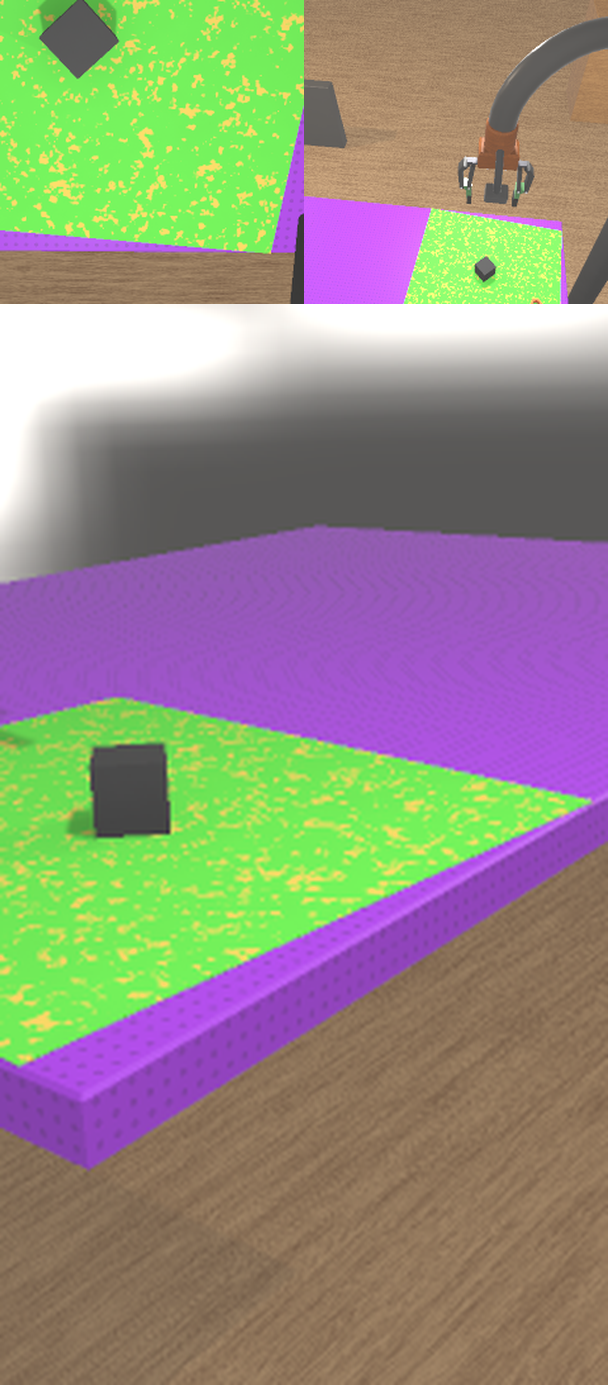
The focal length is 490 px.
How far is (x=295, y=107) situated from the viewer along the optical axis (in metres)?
0.396

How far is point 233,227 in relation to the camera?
1.391 feet

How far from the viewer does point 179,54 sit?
0.369 m

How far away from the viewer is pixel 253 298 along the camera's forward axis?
147.8 centimetres

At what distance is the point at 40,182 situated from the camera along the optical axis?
0.388 meters

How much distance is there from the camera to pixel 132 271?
140.1 centimetres
